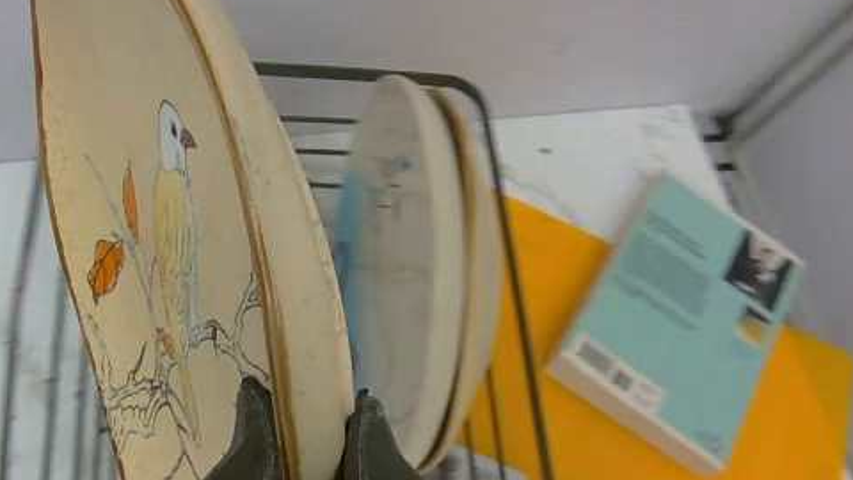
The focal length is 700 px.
> Tell me the distance from the viewpoint to the cream bird plate seen at (189, 260). Use cm. Use a full sentence.
The camera's distance to the cream bird plate seen at (189, 260) comes out to 16.7 centimetres.
> For a two-finger grasp, how wide is the pale teal book seen at (667, 344), in cm? Use a full sentence.
The physical width of the pale teal book seen at (667, 344) comes out to 12.9 centimetres.
> Estimate the distance from the camera to the pale teal book seen at (667, 344). Use cm. Use a full sentence.
The distance from the camera to the pale teal book seen at (667, 344) is 47.4 centimetres.
